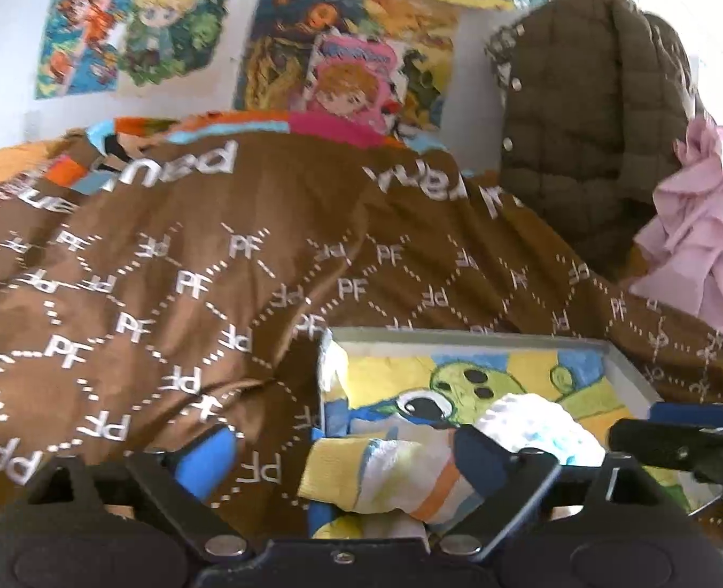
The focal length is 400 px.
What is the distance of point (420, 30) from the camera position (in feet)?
2.831

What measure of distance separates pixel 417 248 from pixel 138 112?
77.1 centimetres

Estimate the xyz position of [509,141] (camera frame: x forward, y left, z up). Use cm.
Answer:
(75.0, -30.7, 32.1)

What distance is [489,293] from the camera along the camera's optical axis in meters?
0.453

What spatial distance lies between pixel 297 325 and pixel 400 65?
814 mm

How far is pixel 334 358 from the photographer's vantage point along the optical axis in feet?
1.144

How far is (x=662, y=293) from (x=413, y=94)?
2.467 ft

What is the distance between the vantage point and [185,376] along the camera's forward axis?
0.932 ft

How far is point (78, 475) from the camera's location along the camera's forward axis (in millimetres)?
68

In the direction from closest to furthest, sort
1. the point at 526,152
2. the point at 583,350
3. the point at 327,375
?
the point at 327,375 → the point at 583,350 → the point at 526,152

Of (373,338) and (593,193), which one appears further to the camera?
(593,193)

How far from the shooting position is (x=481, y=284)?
1.502ft

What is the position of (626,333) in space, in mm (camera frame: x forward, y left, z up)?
(411, -326, -40)

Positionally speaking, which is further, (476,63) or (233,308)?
(476,63)

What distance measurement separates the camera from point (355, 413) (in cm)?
32.1

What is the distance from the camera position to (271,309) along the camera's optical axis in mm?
380

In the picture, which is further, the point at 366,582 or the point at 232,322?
the point at 232,322

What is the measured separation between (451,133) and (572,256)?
0.643 meters

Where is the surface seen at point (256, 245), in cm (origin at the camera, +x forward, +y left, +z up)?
(41.1, 11.0, 5.3)

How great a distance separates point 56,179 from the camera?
49.5 cm

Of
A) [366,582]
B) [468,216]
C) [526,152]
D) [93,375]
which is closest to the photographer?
[366,582]

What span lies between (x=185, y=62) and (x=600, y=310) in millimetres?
965

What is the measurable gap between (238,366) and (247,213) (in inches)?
7.51
